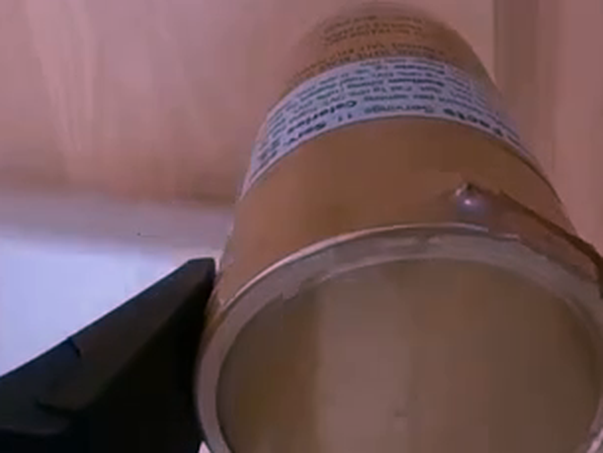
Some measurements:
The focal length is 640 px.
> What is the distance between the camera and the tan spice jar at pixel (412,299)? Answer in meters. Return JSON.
{"answer_m": 0.081}
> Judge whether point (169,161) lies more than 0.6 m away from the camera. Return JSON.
{"answer": false}
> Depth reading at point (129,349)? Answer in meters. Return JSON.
{"answer_m": 0.075}
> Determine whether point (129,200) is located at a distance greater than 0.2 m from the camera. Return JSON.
{"answer": true}
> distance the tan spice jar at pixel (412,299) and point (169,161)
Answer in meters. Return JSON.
{"answer_m": 0.211}
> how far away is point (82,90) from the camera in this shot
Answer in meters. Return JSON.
{"answer_m": 0.265}
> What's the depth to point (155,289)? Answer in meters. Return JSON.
{"answer_m": 0.095}
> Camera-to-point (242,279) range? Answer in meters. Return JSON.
{"answer_m": 0.082}
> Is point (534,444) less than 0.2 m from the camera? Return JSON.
{"answer": true}
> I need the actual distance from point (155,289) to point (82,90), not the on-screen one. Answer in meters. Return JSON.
{"answer_m": 0.195}
